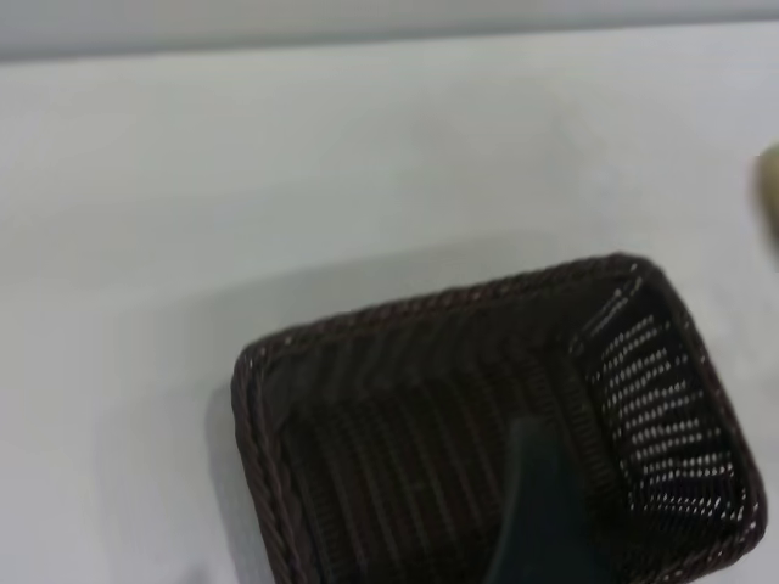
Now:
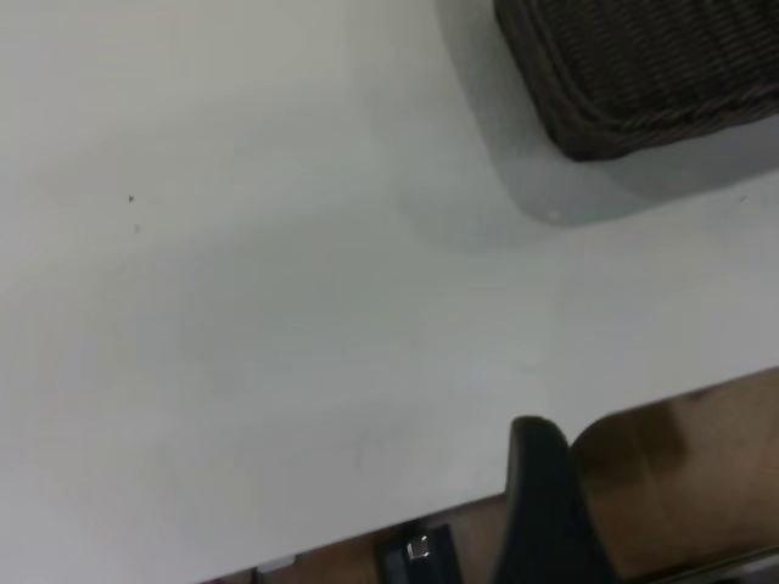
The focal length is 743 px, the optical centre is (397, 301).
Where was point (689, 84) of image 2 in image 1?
[442, 536]
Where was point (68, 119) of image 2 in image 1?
out of view
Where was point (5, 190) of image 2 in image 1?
out of view
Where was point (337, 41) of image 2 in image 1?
[83, 457]
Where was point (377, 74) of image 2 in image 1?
[125, 501]
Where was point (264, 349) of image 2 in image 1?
out of view
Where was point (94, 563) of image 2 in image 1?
out of view
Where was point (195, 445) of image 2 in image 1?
out of view
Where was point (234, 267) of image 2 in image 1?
out of view
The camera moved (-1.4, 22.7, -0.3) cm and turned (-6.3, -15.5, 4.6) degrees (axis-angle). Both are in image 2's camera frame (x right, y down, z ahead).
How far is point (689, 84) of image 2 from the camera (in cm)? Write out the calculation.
In image 1: (442, 536)
Lens distortion: small
Corrected for the turn = (442, 536) rotated by (6.3, 15.5, -4.6) degrees = (664, 447)
Disparity in y = 447 − 84 = 363 px
Pixels from centre = 447 − 301 = 146 px
Depth = (focal length × move down − pixels from centre × move ahead) / disparity = (743 × 22.7 − 146 × (-0.3)) / 363 = (16866.1 − (-43.8)) / 363 = 16909.9 / 363 = 46.6 cm
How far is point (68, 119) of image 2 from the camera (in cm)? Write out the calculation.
In image 1: out of view, so can't triangulate
Estimated depth ≈ 48.8 cm
